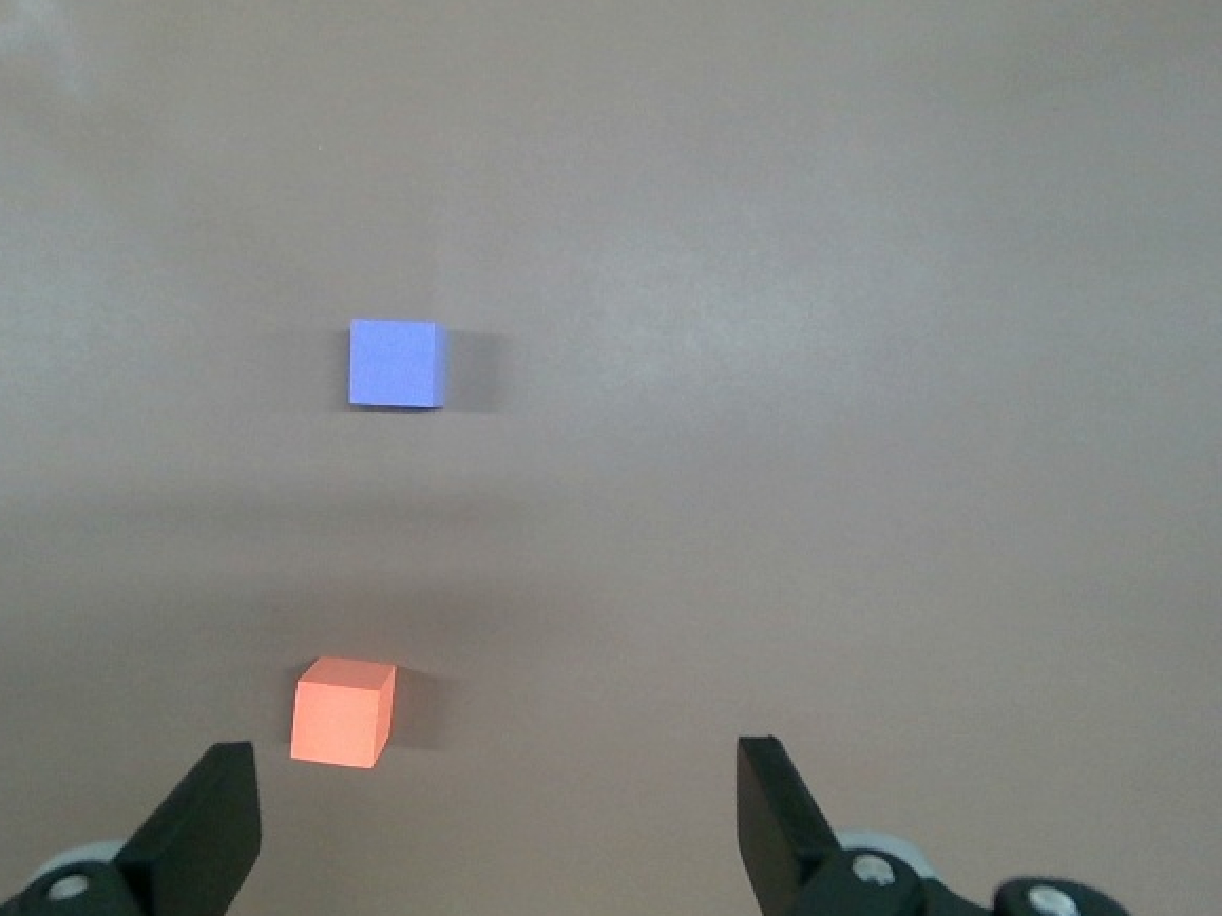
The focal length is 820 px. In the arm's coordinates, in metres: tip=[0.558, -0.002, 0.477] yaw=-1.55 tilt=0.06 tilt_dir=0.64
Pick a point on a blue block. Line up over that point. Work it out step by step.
Blue block: at (399, 357)
Spot straight below the gripper: (554, 494)
Error right in the picture ≈ -0.106 m
Error up in the picture ≈ 0.103 m
Picture right, in the arm's axes = (cos(yaw), sin(yaw)) = (cos(-1.55), sin(-1.55)) = (0.021, -1.000)
Picture up, in the arm's axes = (-sin(yaw), cos(yaw)) = (1.000, 0.021)
Move = error right × picture right + error up × picture up = -0.106 × (0.021, -1.000) + 0.103 × (1.000, 0.021) = (0.101, 0.108) m
Goal = tip + move = (0.558, -0.002) + (0.101, 0.108) = (0.659, 0.106) m
Distance to move = √(0.101² + 0.108²) = 0.148 m
Lined up before moving (within 0.02 m)? 0.148 ≥ 0.02, so no
